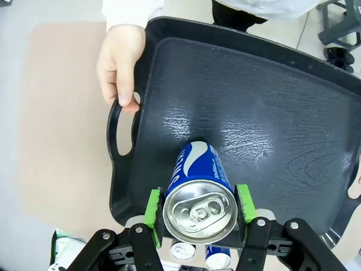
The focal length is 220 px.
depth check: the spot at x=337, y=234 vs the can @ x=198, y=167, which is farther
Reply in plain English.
For the spot at x=337, y=234 versus the can @ x=198, y=167, the deeper object is the spot at x=337, y=234.

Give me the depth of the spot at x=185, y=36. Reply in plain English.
The depth at the spot at x=185, y=36 is 10.7 in.

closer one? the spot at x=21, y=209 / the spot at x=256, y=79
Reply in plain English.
Between the spot at x=21, y=209 and the spot at x=256, y=79, the one more in the foreground is the spot at x=256, y=79.

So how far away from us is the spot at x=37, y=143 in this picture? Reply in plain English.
The depth of the spot at x=37, y=143 is 20.2 in.

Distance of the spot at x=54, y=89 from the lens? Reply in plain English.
The spot at x=54, y=89 appears at a camera distance of 19.1 in.

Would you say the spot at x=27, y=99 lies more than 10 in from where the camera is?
yes

